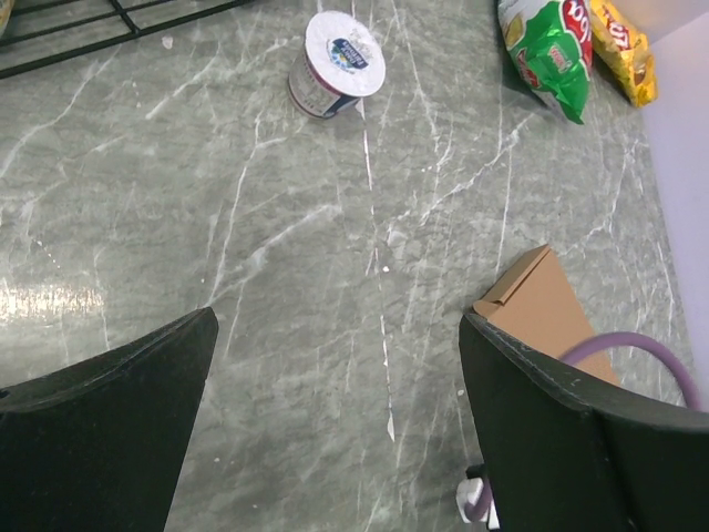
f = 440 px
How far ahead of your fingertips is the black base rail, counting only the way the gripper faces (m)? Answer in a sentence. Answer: The gripper's remaining advance to be level with the black base rail is 0.228 m.
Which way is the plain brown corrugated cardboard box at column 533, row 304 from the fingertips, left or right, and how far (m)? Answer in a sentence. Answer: With respect to the gripper tips, the lateral displacement of the plain brown corrugated cardboard box is 0.192 m to the right.
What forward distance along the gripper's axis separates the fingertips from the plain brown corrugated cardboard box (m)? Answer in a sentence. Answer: The approach-axis offset between the TCP and the plain brown corrugated cardboard box is 0.181 m.
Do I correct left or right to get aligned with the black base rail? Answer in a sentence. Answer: The side of the gripper that the black base rail is on is the left.
